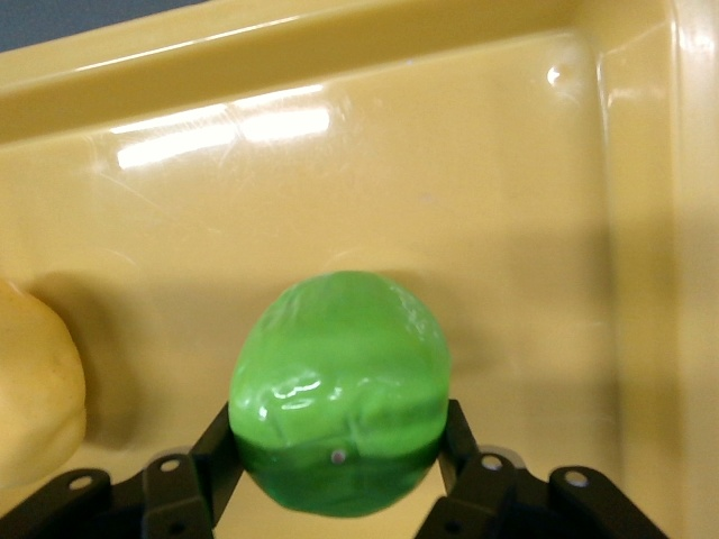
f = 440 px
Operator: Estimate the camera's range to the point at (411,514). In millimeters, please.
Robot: About 203 millimeters
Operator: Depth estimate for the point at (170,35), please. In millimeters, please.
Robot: About 149 millimeters
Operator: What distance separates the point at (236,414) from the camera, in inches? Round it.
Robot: About 5 inches
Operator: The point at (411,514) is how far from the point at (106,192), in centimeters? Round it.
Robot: About 20 centimeters
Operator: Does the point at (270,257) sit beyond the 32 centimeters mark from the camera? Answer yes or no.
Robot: No
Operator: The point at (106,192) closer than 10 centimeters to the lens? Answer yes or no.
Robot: No
